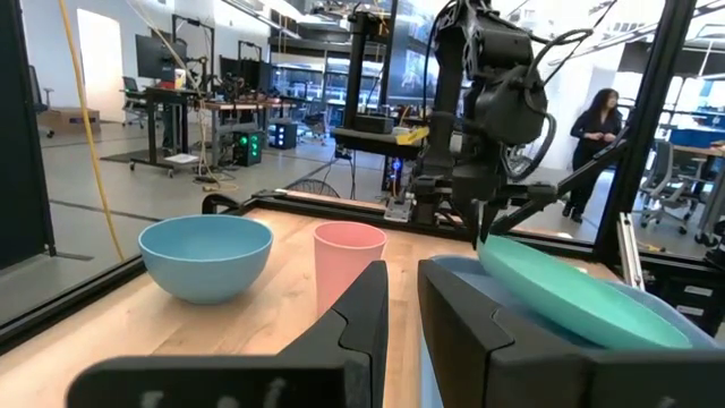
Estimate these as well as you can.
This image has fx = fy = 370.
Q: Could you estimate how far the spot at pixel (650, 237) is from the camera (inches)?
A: 141.4 inches
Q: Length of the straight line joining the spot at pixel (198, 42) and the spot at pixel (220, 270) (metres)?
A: 5.183 metres
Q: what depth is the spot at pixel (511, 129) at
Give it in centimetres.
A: 38.3 centimetres
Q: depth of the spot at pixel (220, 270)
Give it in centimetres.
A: 39.7 centimetres
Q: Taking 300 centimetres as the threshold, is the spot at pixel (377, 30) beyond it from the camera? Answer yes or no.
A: No
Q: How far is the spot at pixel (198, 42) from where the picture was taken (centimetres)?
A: 466.0 centimetres
